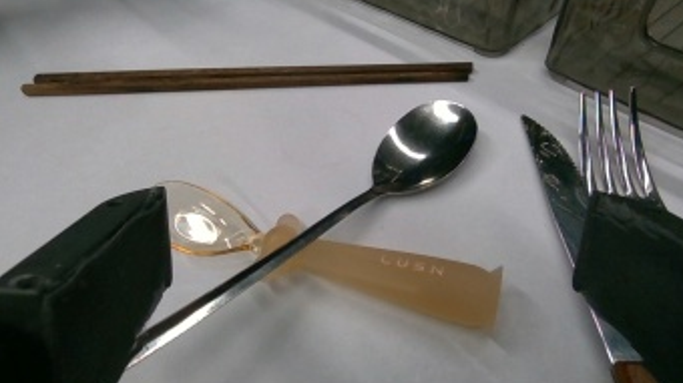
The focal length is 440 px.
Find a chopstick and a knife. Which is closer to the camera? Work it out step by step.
Chopstick: at (246, 77), depth ≈ 23.4 cm
Knife: at (551, 155), depth ≈ 17.1 cm
Depths: 17.1 < 23.4
Closer to the camera: knife
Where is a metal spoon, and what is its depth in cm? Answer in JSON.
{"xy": [426, 145], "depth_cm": 17.6}
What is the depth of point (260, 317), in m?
0.144
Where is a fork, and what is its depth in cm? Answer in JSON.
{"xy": [623, 179], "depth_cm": 15.9}
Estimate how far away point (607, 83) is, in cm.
18.4
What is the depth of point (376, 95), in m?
0.214
